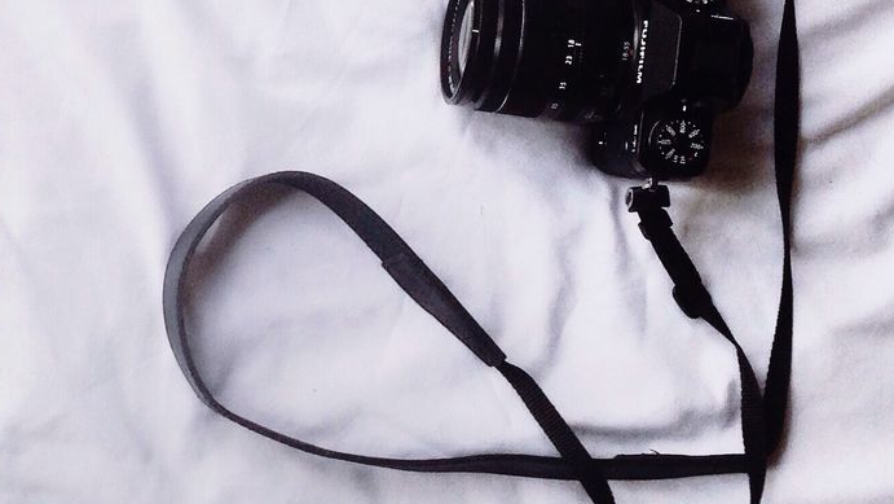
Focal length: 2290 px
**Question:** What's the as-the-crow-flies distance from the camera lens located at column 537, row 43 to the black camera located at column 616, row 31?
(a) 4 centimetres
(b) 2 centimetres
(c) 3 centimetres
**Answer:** (a)

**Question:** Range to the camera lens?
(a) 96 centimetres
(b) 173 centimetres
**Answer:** (a)

